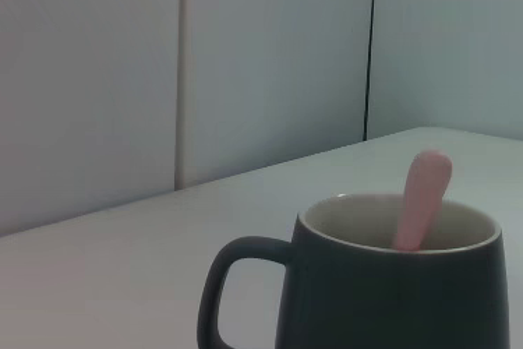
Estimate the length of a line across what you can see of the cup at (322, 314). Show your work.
Real size ≈ 12.0 cm
Edges: (200, 314), (506, 314)
Size in the image = 506 − 200 = 306 px
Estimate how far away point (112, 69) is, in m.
0.604
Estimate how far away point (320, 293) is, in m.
0.306
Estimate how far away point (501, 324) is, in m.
0.322
